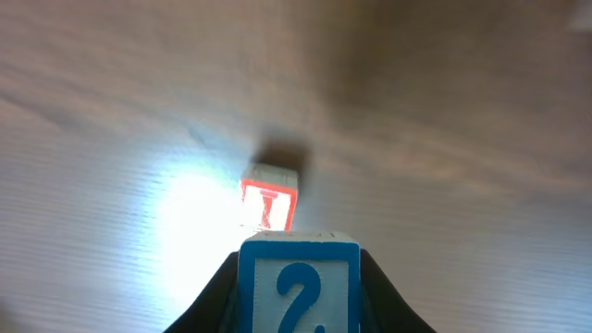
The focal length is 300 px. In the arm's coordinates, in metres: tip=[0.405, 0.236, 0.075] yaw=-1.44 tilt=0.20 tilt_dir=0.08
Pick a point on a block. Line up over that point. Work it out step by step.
Block: at (299, 267)
Going straight down, the gripper lands at: (292, 275)
Error right in the image ≈ 0.002 m
Error up in the image ≈ 0.013 m
Image right, in the arm's axes = (cos(yaw), sin(yaw)) = (cos(-1.44), sin(-1.44)) = (0.130, -0.991)
Image up, in the arm's axes = (-sin(yaw), cos(yaw)) = (0.991, 0.130)
Move = error right · image right + error up · image up = 0.002 · (0.130, -0.991) + 0.013 · (0.991, 0.130) = (0.013, 0.000) m
Target = tip + move = (0.405, 0.236) + (0.013, 0.000) = (0.418, 0.236) m
Length of the move = √(0.013² + 0.000²) = 0.013 m
Lined up before moving (within 0.02 m)? 0.013 < 0.02, so yes
